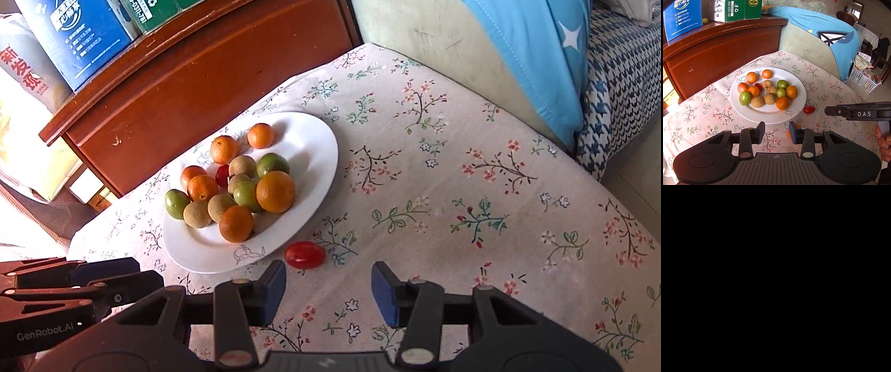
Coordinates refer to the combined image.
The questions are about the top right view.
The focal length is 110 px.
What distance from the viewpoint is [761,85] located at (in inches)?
11.01

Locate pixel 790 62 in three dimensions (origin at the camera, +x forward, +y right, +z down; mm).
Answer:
(398, 53, -141)

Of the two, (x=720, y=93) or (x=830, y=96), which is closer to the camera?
(x=720, y=93)

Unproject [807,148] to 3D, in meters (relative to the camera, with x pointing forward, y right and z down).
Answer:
(0.066, 0.021, 0.035)

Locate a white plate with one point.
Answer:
(797, 87)

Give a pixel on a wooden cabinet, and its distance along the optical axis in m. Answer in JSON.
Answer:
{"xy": [723, 47], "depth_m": 0.256}

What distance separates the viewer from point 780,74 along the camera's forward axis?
13.04 inches

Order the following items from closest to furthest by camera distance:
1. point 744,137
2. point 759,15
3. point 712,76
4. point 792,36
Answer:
point 744,137 < point 759,15 < point 712,76 < point 792,36

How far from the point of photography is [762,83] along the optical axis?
0.280 m

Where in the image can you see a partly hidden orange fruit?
[788,132]

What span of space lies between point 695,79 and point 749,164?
308 mm

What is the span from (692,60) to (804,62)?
1.283 ft

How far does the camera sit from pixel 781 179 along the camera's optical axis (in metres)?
0.041

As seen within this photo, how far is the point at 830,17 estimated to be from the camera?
0.846 ft

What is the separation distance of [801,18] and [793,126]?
1.329 ft

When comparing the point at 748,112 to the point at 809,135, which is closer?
the point at 809,135

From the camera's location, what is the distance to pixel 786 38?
0.423 m

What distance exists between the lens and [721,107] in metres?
0.239

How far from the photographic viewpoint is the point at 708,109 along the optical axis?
22.9cm

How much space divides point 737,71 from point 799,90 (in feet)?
0.696
